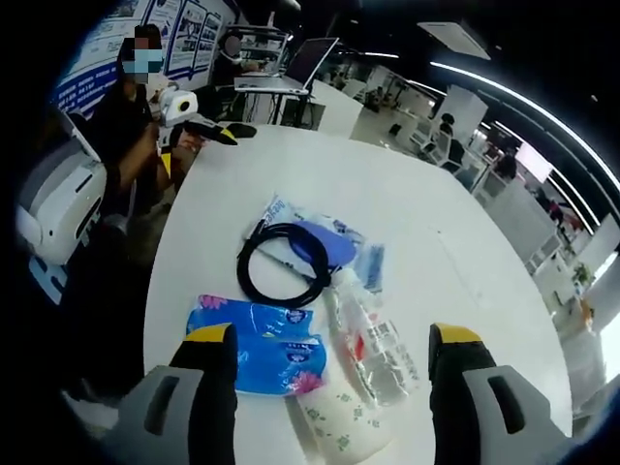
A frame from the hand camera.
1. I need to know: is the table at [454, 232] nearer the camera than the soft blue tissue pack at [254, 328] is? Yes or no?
no
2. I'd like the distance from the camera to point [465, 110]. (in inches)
136.7 inches, roughly.
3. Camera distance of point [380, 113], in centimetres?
Estimated at 478.6 centimetres.
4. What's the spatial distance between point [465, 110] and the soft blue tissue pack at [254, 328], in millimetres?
~5586 millimetres
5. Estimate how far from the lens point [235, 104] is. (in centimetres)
Roughly 171.0 centimetres from the viewpoint.
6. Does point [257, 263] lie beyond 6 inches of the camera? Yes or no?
yes
